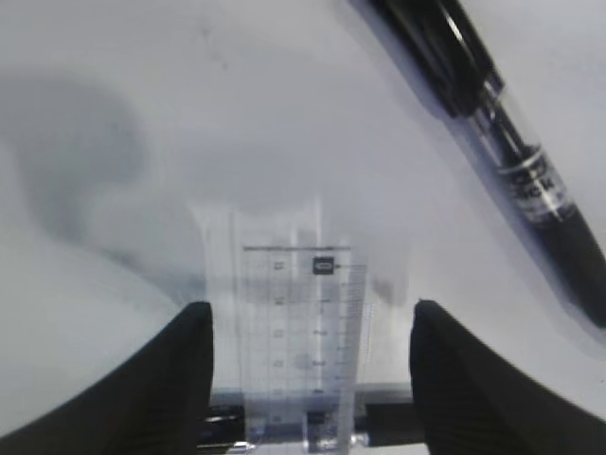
What forward distance along the tool axis separates the fingertips from the ruler at 303,322? [m] Digits only. 0.014
